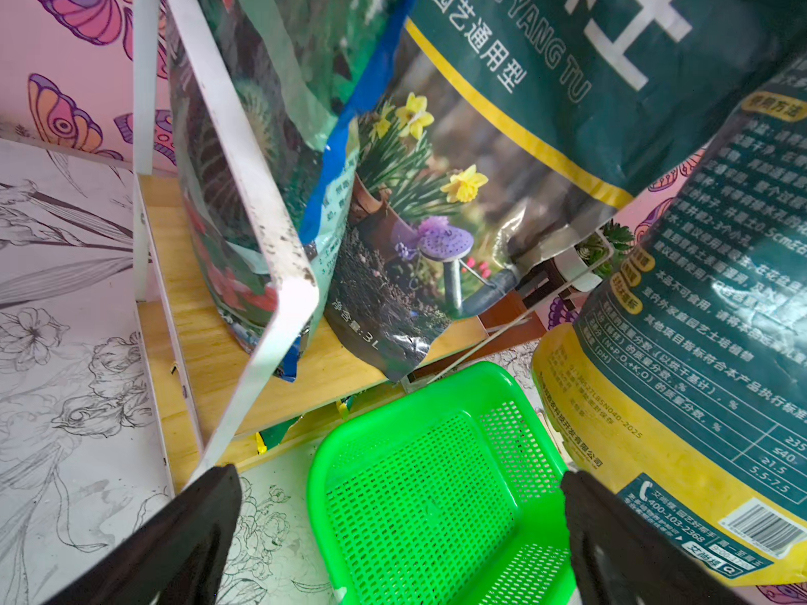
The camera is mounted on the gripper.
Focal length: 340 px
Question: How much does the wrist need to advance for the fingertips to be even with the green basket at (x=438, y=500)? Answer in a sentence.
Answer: The along-axis distance from the fingertips to the green basket works out to 23.8 cm.

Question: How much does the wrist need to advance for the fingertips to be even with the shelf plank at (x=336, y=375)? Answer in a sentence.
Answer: The along-axis distance from the fingertips to the shelf plank at (x=336, y=375) works out to 14.2 cm.

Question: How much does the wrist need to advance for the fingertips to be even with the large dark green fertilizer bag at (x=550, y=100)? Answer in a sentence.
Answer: The along-axis distance from the fingertips to the large dark green fertilizer bag at (x=550, y=100) works out to 11.8 cm.

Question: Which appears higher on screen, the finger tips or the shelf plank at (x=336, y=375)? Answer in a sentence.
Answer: The shelf plank at (x=336, y=375) is higher in the frame.

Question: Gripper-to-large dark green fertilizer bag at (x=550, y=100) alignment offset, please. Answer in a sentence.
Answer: For the TCP to aim directly at the large dark green fertilizer bag at (x=550, y=100), the required in-plane correction is 7.0 cm to the right and 9.2 cm up.

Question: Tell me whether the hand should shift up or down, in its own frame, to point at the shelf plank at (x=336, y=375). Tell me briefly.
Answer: The gripper should go down.

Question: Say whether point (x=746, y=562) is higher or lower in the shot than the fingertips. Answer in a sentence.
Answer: Point (x=746, y=562) is lower in the shot.

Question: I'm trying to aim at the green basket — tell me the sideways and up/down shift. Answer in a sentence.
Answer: The in-plane displacement between the gripper axis and the green basket amounts to 5.2 cm to the right and 36.1 cm down.

